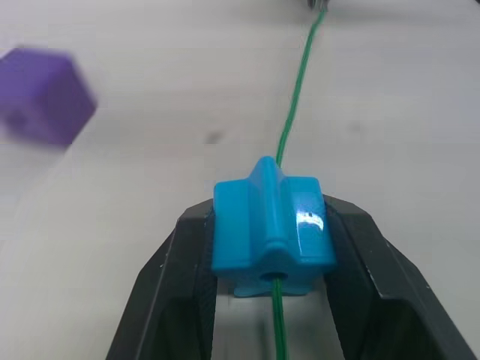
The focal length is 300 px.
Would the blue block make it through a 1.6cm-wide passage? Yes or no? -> No.
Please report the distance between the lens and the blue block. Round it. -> 7cm.
